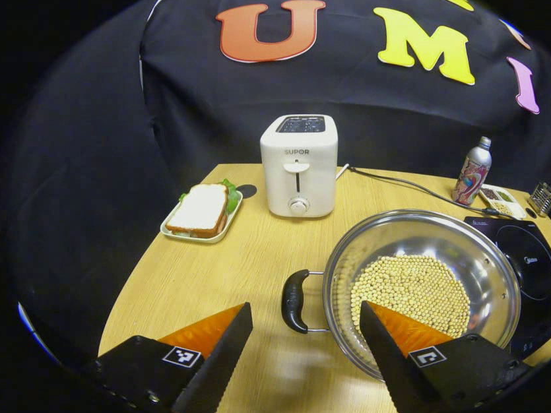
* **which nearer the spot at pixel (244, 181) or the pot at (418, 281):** The pot at (418, 281)
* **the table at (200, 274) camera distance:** 28 cm
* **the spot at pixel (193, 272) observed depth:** 29 cm
